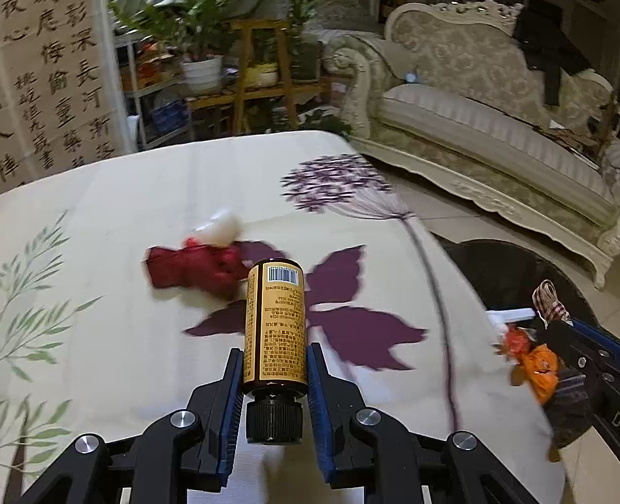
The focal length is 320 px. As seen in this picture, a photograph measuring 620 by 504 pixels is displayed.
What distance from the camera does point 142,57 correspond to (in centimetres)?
114.0

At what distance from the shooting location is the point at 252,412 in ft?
0.32

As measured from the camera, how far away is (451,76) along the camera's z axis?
1.59 metres

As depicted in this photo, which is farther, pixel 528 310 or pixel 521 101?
pixel 521 101

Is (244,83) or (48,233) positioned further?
(244,83)

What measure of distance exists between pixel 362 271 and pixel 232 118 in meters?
1.05

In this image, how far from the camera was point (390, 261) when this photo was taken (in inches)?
8.72

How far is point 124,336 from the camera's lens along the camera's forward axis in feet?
0.52

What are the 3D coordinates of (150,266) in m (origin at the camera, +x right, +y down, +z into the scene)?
(-0.098, 0.007, 0.180)

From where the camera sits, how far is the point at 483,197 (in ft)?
4.46

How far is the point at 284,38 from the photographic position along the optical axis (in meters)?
0.97

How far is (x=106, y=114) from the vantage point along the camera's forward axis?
0.77 m

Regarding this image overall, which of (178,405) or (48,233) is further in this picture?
(48,233)

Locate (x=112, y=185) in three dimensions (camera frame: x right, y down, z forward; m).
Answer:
(-0.207, -0.076, 0.289)

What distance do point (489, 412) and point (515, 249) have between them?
0.32m

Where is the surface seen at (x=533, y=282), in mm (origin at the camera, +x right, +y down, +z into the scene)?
(326, 36, 380)

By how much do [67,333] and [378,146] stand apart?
1.56m

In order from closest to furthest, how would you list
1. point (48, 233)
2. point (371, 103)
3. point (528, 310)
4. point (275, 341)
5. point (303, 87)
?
point (275, 341)
point (48, 233)
point (528, 310)
point (303, 87)
point (371, 103)

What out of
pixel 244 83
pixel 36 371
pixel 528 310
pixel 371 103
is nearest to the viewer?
pixel 36 371

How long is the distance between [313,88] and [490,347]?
48.39 inches

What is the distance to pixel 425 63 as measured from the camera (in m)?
1.64

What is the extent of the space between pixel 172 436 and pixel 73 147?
39.36 inches

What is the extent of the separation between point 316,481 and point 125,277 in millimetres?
178
